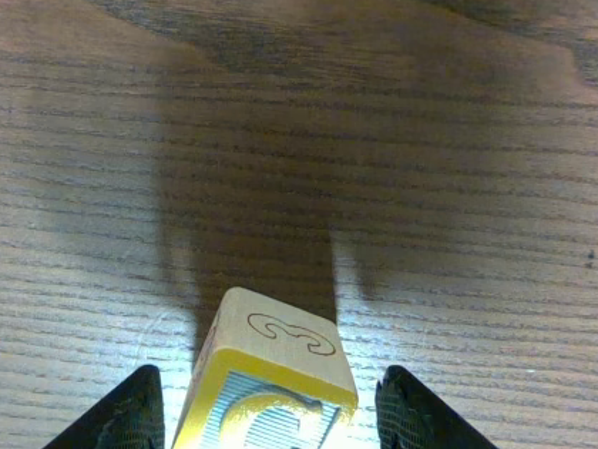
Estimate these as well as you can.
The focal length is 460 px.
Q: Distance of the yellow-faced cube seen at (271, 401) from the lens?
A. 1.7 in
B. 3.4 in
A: B.
